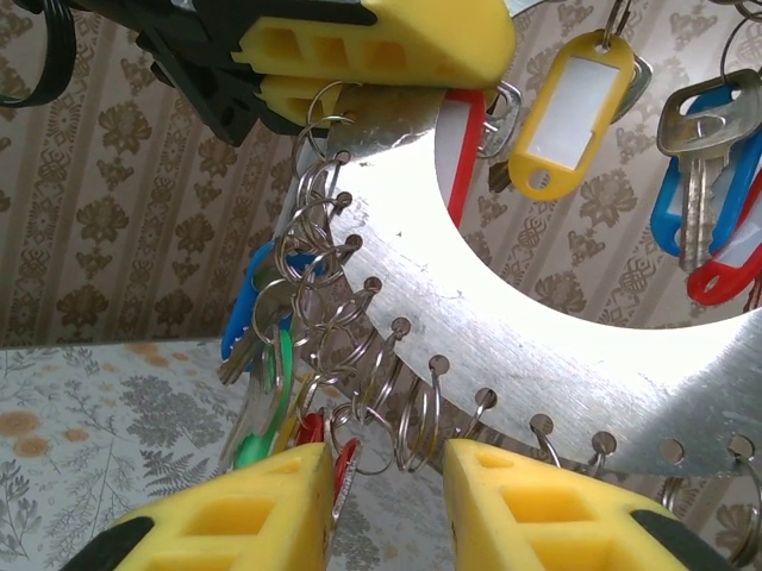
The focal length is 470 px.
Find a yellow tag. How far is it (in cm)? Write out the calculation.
Location: (586, 86)
Edges: (536, 99), (605, 132)
Apparent size = sqrt((605 - 536)^2 + (132 - 99)^2) = 76 px
Physical size: about 2.1 cm
Depth = focal length * physical size / apparent size = 470 * 2.1 / 76 = 13.0 cm
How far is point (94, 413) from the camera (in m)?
0.513
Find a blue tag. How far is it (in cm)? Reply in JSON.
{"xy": [731, 187], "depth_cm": 11.5}
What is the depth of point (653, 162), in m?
0.544
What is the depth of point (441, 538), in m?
0.533
